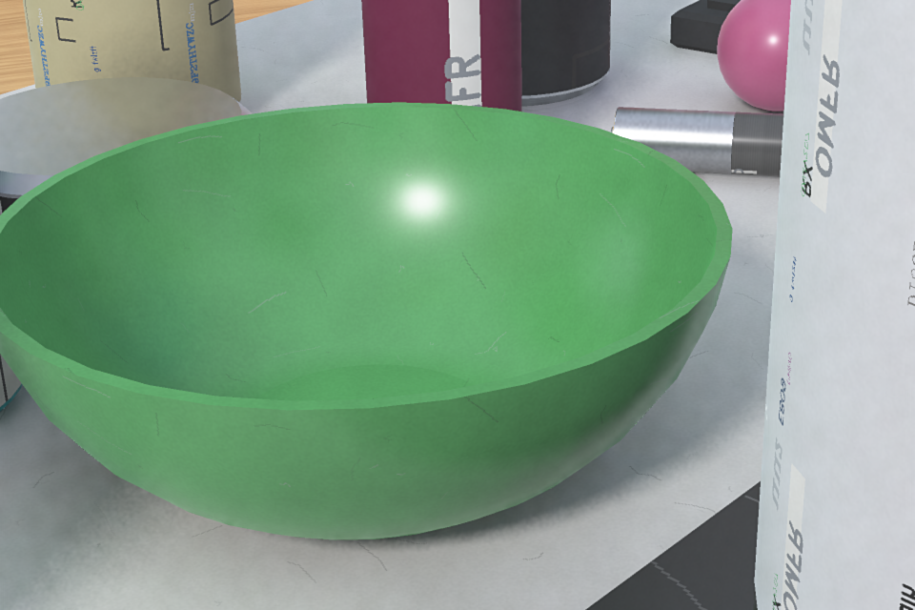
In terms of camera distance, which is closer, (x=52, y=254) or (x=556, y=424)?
(x=556, y=424)

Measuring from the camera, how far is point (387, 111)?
0.39m

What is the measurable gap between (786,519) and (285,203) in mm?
208

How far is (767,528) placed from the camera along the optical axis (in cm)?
22.0

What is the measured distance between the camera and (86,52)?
502 mm

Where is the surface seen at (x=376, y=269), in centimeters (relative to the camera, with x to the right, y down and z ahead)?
(-2.0, -0.9, 39.3)

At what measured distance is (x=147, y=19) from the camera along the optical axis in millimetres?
498

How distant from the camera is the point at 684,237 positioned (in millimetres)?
344

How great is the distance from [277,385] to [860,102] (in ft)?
0.70

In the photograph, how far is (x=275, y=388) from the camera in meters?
0.37

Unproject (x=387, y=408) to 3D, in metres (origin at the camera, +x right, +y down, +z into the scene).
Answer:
(-0.011, 0.017, 0.262)

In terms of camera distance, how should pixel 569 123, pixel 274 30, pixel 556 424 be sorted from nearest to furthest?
pixel 556 424, pixel 569 123, pixel 274 30

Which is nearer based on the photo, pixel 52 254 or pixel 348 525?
pixel 348 525

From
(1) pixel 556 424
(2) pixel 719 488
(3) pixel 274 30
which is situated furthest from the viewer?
(3) pixel 274 30

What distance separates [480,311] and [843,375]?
197 mm

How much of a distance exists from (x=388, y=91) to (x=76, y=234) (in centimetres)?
12.3

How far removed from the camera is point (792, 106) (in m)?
0.20

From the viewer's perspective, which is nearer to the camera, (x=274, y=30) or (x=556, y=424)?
(x=556, y=424)

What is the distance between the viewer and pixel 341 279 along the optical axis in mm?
392

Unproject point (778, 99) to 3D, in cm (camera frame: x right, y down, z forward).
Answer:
(10.2, -6.5, 52.1)

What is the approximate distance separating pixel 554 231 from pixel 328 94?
0.662 feet

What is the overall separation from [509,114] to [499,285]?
4.0 cm

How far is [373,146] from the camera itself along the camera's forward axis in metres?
0.40
